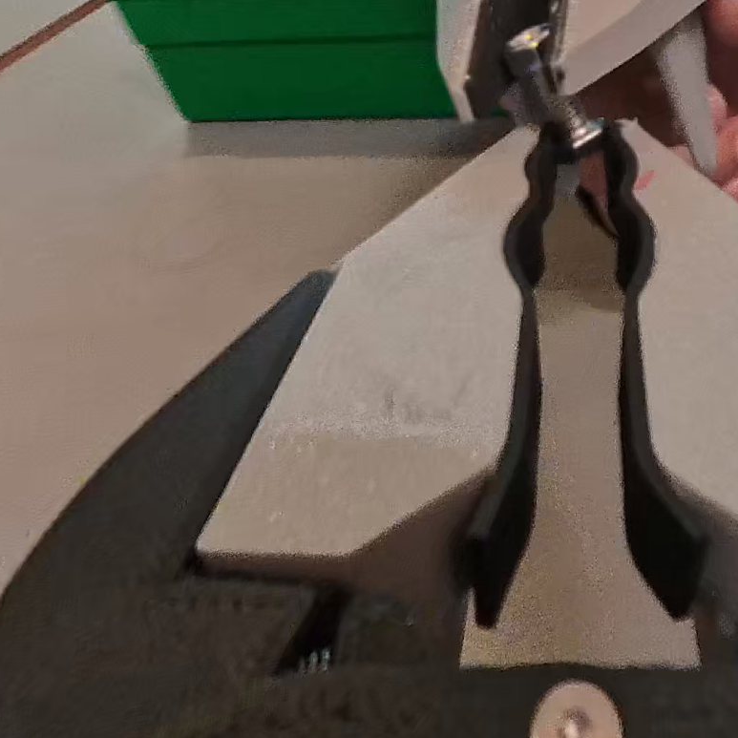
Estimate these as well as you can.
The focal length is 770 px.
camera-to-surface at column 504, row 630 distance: 221 millimeters
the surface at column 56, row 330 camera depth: 356 millimeters
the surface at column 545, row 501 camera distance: 241 millimeters
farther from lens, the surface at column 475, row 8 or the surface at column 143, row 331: The surface at column 143, row 331
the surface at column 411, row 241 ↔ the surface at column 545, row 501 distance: 159 millimeters
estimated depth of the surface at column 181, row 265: 367 millimeters
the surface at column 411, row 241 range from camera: 101 millimeters
